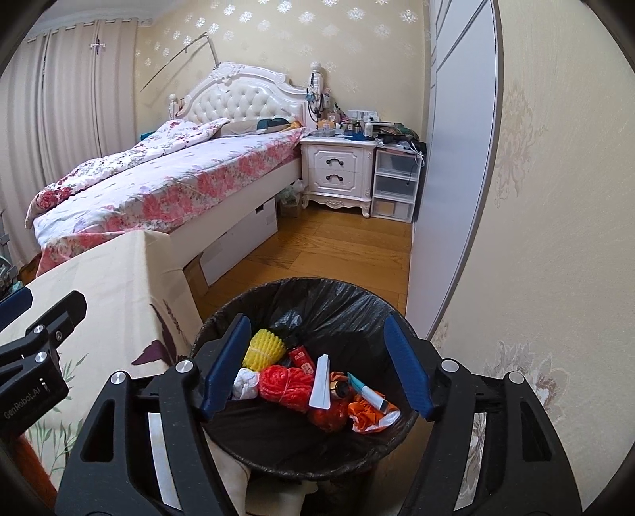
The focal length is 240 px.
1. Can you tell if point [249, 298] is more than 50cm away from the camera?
No.
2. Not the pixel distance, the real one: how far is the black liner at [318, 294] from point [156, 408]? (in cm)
The distance separating the black liner at [318, 294] and point [156, 408] is roughly 29.9cm.
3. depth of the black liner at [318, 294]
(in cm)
Relative to the camera, the black liner at [318, 294] sits at a depth of 35.1cm.
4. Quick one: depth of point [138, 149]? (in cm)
The camera sees point [138, 149] at a depth of 158.6cm.
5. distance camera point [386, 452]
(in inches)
In camera coordinates, point [386, 452] has a depth of 6.1in.
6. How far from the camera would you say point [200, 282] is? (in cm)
From the lens, point [200, 282] is about 108.0cm away.
